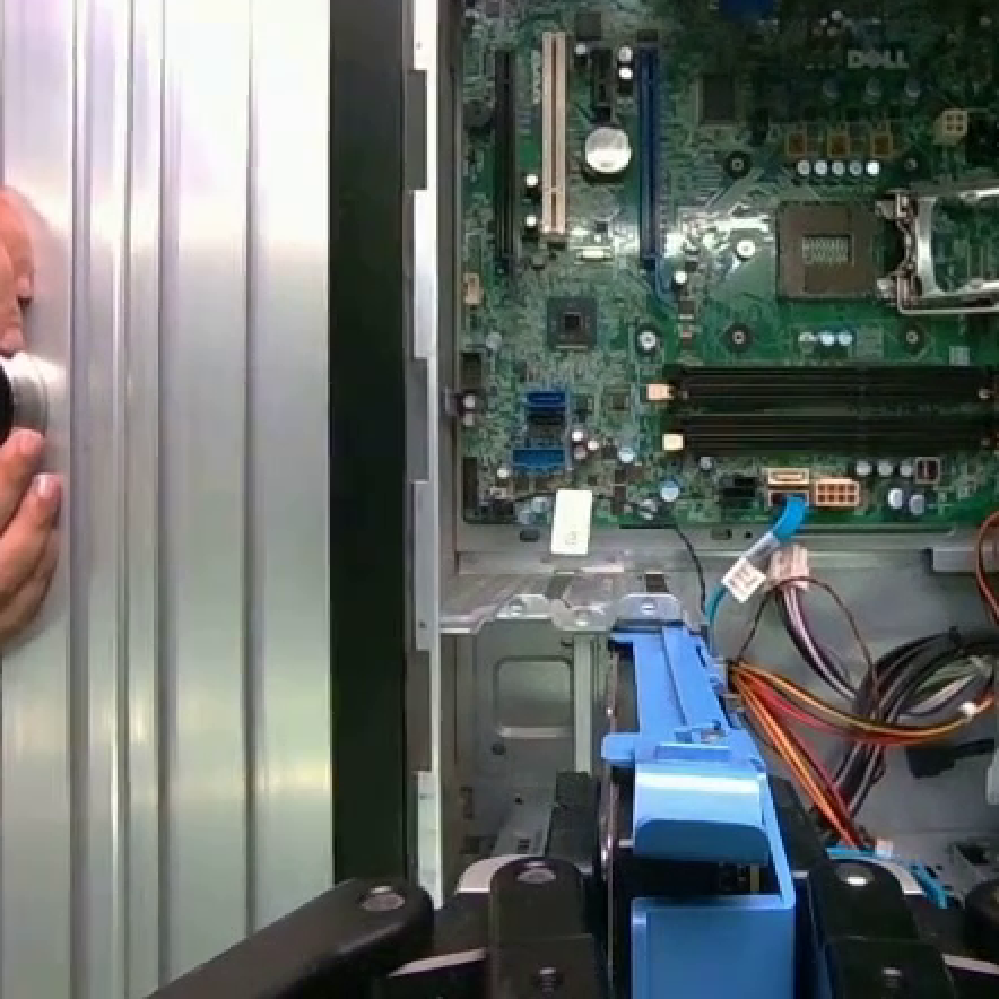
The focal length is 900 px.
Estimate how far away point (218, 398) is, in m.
0.40
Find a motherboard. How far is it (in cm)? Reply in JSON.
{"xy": [690, 349], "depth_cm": 38.3}
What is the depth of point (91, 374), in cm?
40.1
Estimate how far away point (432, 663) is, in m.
0.23
